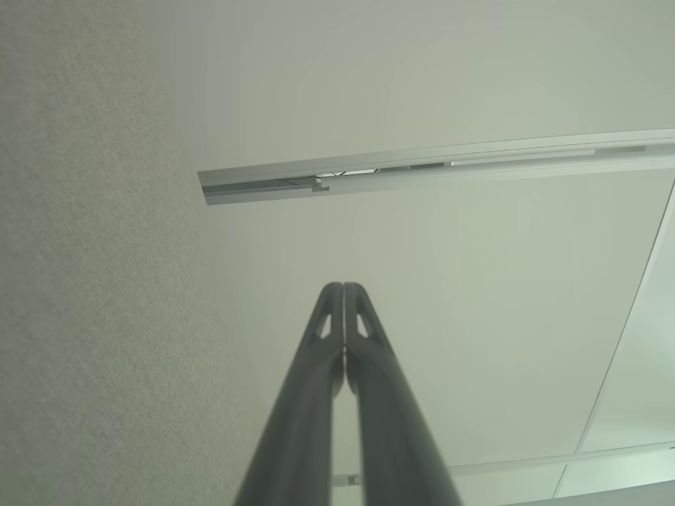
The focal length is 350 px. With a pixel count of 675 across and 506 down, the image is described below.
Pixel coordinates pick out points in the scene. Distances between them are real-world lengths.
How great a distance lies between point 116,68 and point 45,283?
0.156 m

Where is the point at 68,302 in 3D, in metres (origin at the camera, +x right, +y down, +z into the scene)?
(-0.129, 0.024, 0.167)

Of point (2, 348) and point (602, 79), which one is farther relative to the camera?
point (602, 79)

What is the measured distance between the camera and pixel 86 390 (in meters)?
0.172

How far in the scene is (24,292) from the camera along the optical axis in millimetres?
145

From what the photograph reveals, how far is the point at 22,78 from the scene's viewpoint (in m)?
0.150

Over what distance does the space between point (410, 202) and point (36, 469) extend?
1.872ft

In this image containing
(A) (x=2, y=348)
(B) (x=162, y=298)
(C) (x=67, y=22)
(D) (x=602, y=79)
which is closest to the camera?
(A) (x=2, y=348)

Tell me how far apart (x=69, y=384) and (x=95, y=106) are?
155 millimetres

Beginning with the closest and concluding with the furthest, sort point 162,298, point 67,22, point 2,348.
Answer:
1. point 2,348
2. point 67,22
3. point 162,298

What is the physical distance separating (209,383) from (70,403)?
17.8 centimetres

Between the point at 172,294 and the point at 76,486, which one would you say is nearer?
the point at 76,486

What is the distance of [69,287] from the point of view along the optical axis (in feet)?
0.554

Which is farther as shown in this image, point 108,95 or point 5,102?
point 108,95

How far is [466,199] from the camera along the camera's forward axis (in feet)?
1.950

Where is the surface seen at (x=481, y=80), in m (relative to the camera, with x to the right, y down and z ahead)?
(0.213, -0.255, 0.495)

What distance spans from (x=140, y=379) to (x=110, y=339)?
0.039 metres

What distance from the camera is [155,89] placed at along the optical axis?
285 mm

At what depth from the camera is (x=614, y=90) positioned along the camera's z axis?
49.1cm

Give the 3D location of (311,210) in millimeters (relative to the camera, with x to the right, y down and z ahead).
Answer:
(-48, -77, 632)

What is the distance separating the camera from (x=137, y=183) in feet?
0.789

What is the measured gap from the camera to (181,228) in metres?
0.311

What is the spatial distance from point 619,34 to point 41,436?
0.733 metres
